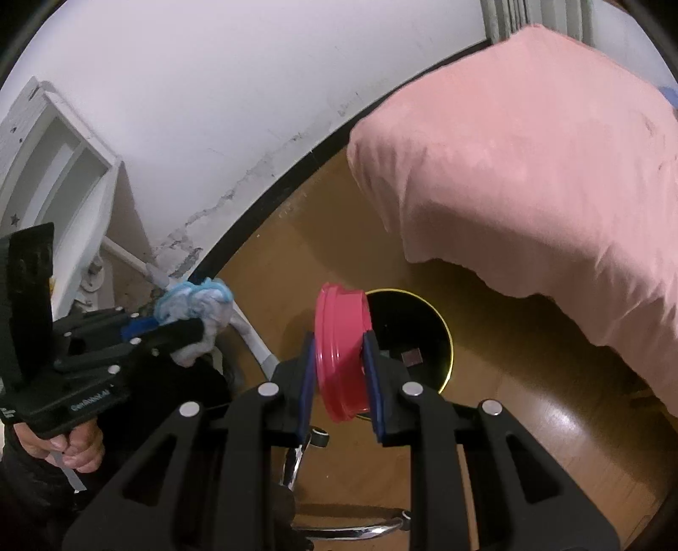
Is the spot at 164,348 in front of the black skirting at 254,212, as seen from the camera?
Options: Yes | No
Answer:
Yes
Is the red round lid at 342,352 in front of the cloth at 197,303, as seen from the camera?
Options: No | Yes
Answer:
Yes
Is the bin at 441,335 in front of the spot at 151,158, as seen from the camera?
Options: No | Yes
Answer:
Yes
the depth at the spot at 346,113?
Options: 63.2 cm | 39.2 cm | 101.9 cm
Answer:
101.9 cm
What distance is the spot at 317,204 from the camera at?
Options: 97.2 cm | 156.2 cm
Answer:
97.2 cm
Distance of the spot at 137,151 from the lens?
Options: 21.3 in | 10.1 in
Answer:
21.3 in
